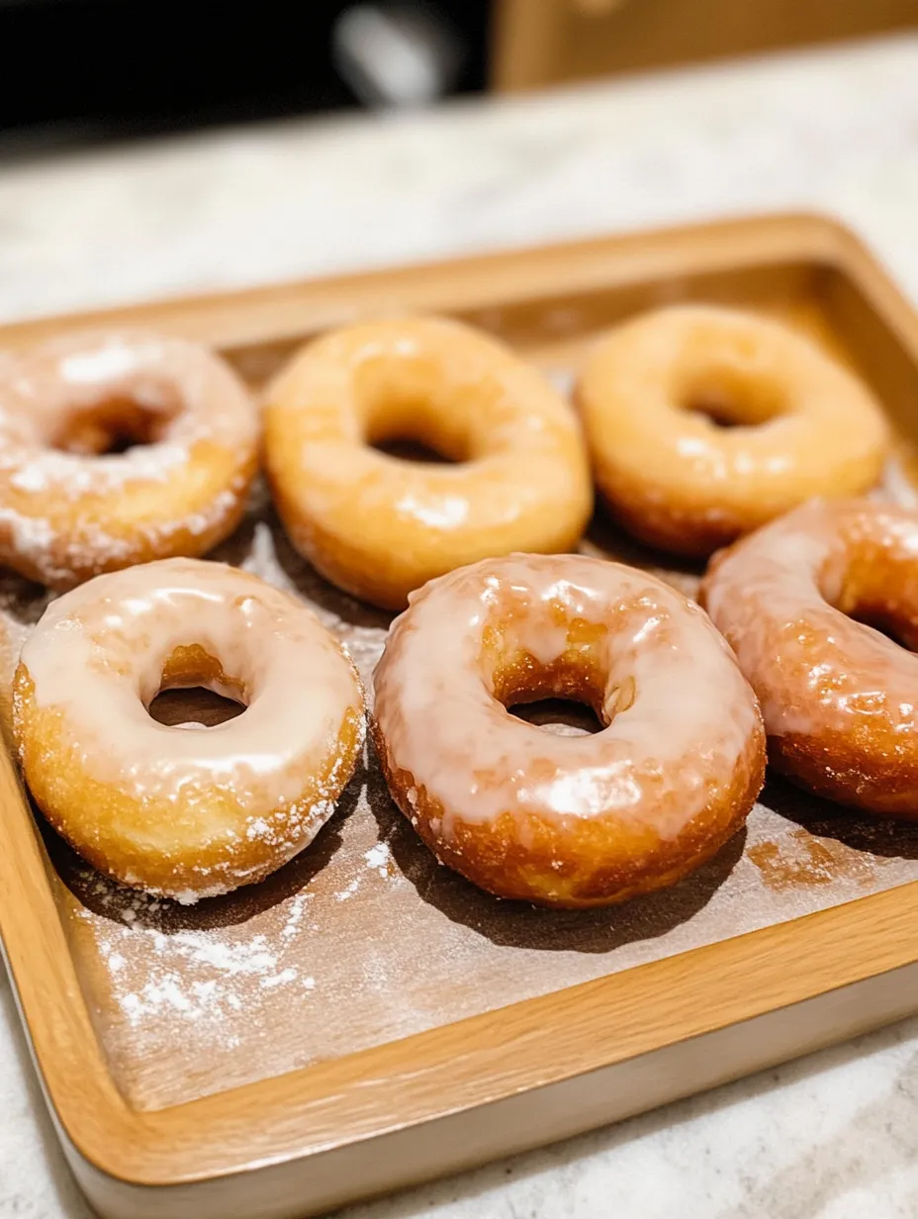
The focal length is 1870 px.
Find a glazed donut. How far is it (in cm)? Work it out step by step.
Pixel: (549, 778)
Edges: (381, 661), (754, 799)
Size in pixels = √((754 − 381)² + (799 − 661)²) = 398 px
Actual size ≈ 8.9 cm
Depth = focal length × actual size ÷ size in pixels = 1870 × 8.9 ÷ 398 = 41.8 cm
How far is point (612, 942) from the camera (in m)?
0.42
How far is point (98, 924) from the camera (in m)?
0.42
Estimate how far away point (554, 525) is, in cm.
48.0
